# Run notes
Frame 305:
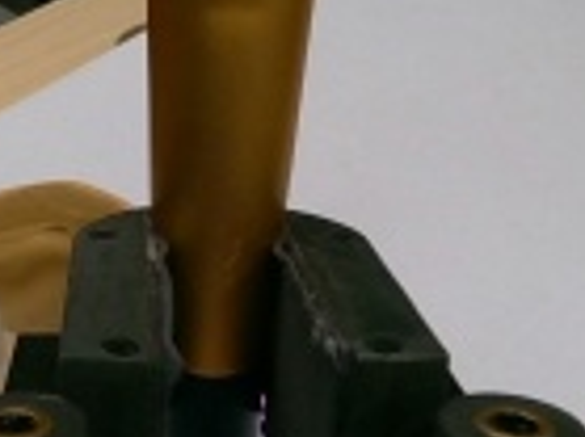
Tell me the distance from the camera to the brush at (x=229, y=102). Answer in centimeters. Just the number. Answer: 8.6
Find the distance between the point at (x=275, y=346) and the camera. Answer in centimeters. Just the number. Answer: 9.5
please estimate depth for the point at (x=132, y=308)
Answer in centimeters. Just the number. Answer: 8.2
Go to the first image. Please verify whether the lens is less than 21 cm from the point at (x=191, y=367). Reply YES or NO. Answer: YES
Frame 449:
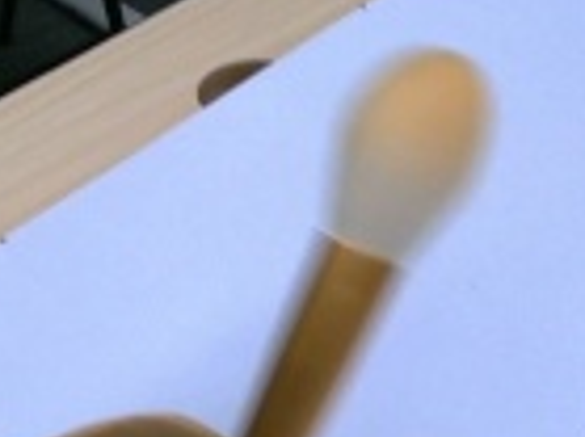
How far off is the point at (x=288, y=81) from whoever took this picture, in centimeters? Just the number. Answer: 39.3
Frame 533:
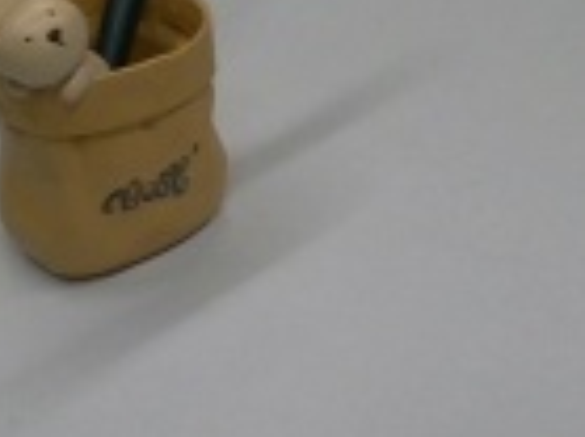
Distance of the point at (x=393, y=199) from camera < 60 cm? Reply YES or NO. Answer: YES
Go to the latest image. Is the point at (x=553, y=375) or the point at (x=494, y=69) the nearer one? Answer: point at (x=553, y=375)
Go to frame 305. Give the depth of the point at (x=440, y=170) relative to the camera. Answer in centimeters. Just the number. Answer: 36.4
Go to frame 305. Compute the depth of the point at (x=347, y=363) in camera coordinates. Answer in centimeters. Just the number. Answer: 7.6
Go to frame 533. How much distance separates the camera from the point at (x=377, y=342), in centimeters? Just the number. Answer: 29.0
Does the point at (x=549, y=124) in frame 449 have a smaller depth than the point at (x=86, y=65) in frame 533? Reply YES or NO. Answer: NO
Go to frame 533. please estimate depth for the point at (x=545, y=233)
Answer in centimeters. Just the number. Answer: 33.2
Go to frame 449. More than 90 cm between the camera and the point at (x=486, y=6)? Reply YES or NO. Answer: NO
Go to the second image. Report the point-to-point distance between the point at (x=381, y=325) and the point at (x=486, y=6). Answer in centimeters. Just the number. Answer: 19.6
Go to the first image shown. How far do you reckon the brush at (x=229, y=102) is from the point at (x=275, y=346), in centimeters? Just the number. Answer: 2.6
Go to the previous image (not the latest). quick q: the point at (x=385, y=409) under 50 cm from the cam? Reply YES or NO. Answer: YES
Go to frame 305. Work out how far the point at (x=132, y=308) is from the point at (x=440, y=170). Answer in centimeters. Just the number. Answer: 29.1
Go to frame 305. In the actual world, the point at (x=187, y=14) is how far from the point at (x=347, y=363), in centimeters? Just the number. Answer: 3.4
